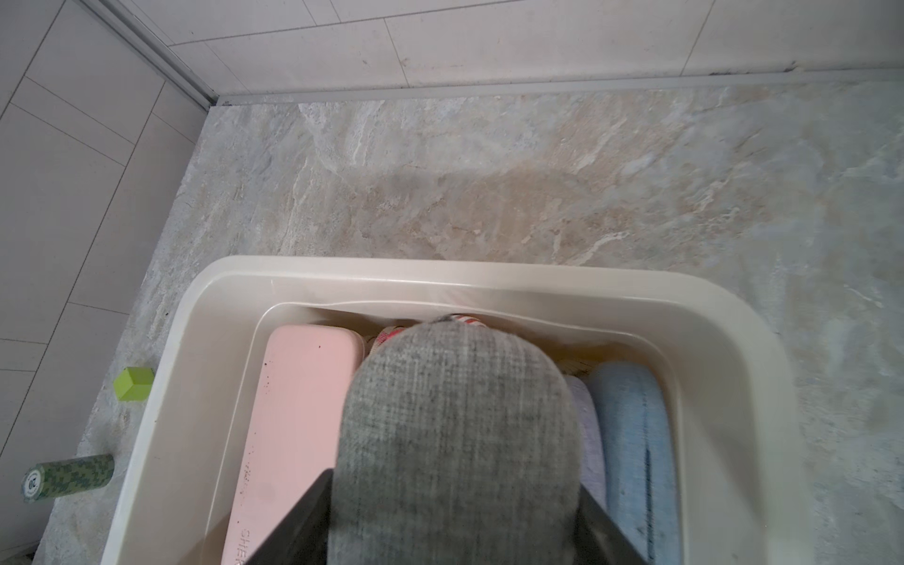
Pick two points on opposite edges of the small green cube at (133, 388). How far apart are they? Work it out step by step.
Actual size ~ 4.4 cm
Opposite edges: (133, 367), (133, 401)
Size in the image = 401 - 367 = 34 px
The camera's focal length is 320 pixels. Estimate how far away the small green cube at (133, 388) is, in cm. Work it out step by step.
Distance from the camera = focal length * actual size / size in the image = 320 * 4.4 / 34 = 41.4 cm
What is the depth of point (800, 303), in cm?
26.3
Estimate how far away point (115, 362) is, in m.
0.49
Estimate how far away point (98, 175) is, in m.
0.51
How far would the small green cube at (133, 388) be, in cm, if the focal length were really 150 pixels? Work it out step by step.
Distance from the camera = focal length * actual size / size in the image = 150 * 4.4 / 34 = 19.4 cm
